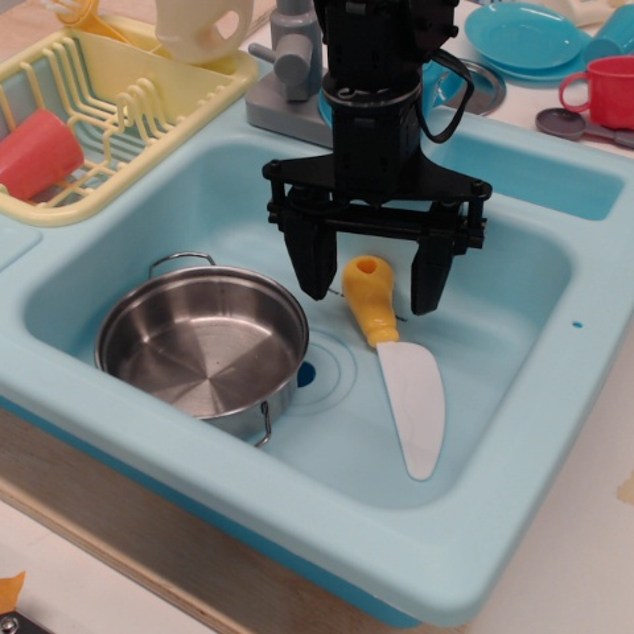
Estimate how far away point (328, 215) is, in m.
0.37
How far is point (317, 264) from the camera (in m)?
0.39
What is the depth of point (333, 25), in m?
0.31
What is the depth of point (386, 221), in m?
0.36
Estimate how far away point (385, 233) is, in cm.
36.7
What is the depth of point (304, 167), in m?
0.37
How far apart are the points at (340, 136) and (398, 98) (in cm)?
3.2
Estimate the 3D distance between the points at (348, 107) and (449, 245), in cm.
7.6
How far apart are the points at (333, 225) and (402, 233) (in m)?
0.03
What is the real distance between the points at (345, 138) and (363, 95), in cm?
2.3
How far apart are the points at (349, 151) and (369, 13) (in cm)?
5.9
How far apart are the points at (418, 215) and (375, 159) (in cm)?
3.9
